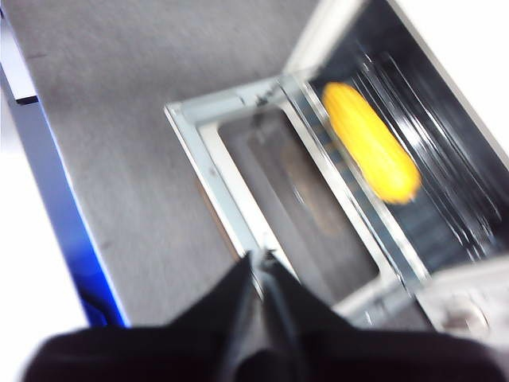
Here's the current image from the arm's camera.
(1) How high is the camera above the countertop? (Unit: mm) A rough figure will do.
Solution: 357 millimeters.
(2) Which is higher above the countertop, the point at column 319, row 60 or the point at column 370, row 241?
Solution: The point at column 319, row 60.
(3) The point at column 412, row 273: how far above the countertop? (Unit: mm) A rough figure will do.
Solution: 44 millimeters.
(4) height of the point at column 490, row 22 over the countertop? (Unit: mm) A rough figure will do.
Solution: 236 millimeters.
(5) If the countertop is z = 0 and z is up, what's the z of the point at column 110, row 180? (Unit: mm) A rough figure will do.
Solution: 0 millimeters.
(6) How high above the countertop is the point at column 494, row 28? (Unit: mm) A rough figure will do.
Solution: 236 millimeters.
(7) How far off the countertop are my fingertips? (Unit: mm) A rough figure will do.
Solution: 231 millimeters.
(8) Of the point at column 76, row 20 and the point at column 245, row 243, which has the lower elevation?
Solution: The point at column 76, row 20.
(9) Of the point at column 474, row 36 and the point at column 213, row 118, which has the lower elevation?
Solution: The point at column 213, row 118.
